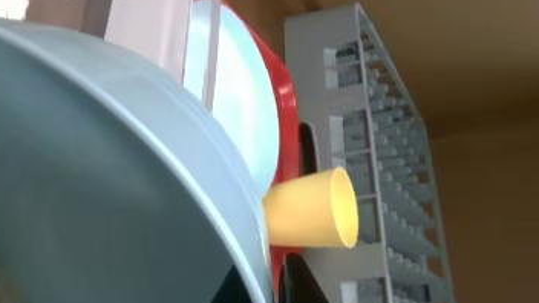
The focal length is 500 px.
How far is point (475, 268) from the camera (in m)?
1.030
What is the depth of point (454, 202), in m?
1.095
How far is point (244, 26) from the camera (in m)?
0.494
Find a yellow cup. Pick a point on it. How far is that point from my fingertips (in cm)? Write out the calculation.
Where the fingertips would meet: pixel (269, 276), depth ≈ 9.5 cm
Yellow cup: pixel (310, 204), depth ≈ 44.4 cm
Forward = object depth - fingertip depth = 44.4 - 9.5 = 34.9 cm
Right of the fingertips ≈ 3.2 cm
Down from the fingertips ≈ 5.8 cm
Straight-line distance = √(forward² + right² + down²) = √(34.9² + 3.2² + 5.8²) = 35.5 cm
